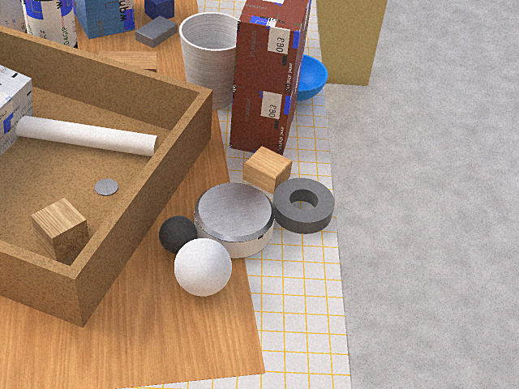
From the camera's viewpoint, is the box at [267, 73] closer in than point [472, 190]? Yes
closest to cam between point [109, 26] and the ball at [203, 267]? The ball at [203, 267], I think.
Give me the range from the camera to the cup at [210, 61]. 85.1cm, roughly.
